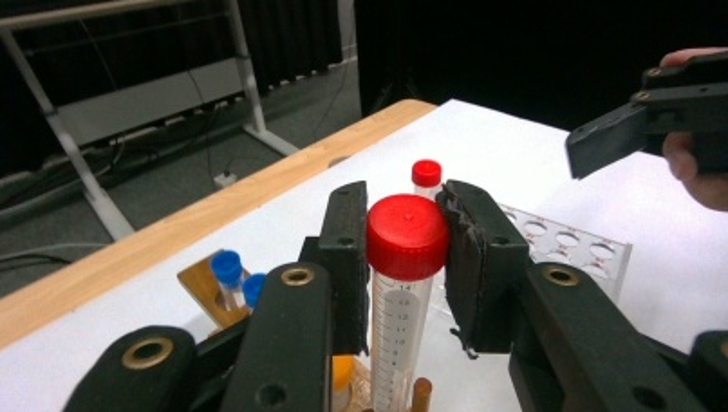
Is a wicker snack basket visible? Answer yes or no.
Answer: no
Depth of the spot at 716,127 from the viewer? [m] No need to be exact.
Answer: About 0.17m.
